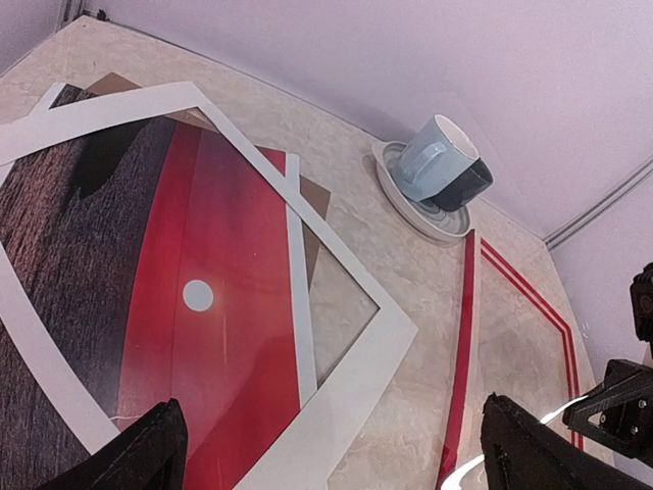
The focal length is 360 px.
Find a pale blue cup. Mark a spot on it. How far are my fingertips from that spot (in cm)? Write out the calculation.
Where the fingertips would meet: at (331, 423), depth ≈ 9.4 cm
Pale blue cup: at (441, 152), depth ≈ 42.5 cm
Forward = object depth - fingertip depth = 42.5 - 9.4 = 33.1 cm
Right of the fingertips ≈ 14.0 cm
Down from the fingertips ≈ -16.6 cm
Straight-line distance = √(forward² + right² + down²) = √(33.1² + 14.0² + (-16.6)²) = 39.6 cm
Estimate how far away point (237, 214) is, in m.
0.325
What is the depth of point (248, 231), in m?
0.322
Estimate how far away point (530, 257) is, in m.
0.709
